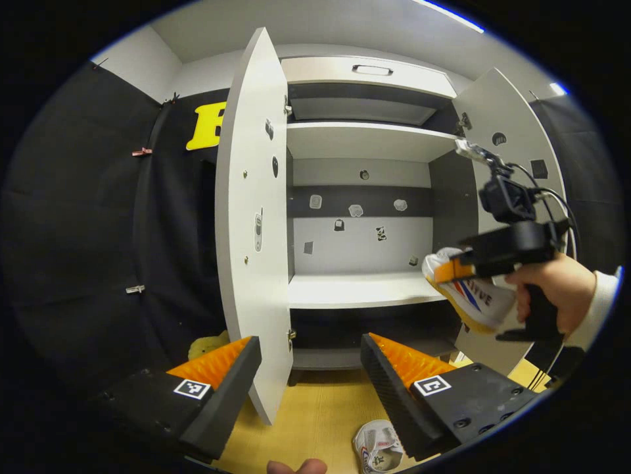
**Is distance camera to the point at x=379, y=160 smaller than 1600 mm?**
Yes.

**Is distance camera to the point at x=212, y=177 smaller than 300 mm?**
No.

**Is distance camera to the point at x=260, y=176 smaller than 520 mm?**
Yes.

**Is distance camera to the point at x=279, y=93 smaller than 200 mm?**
No.

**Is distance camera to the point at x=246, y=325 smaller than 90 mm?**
No.

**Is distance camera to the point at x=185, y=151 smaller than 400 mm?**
No.

